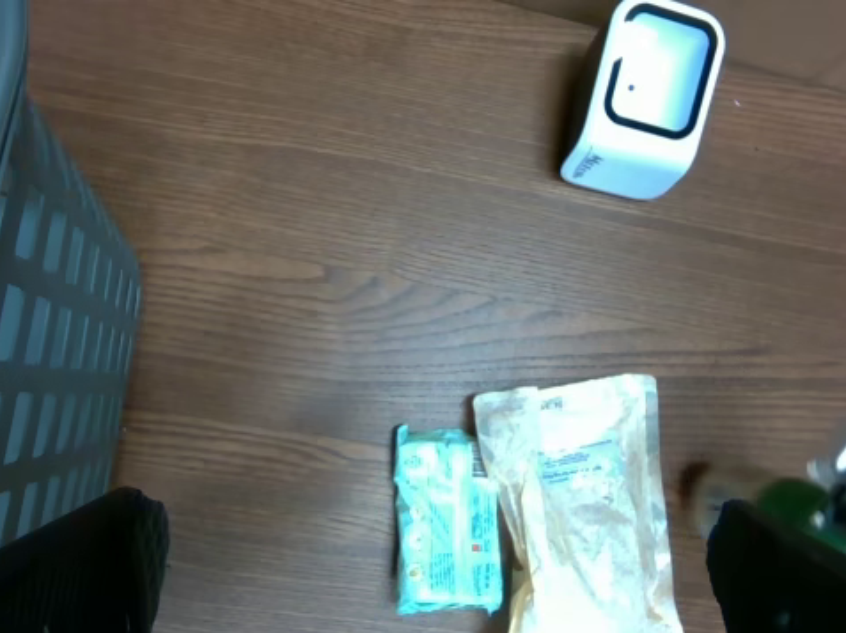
vertical error from the gripper's centerline to the teal packet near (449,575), wrist view	Down by 25 cm
vertical error from the gripper's centerline to the white barcode scanner, wrist view	Up by 6 cm
fingertip-to-grey basket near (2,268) displacement	Left by 14 cm, up by 1 cm, forward by 10 cm
hand lateral shift for the white barcode scanner	Right by 16 cm
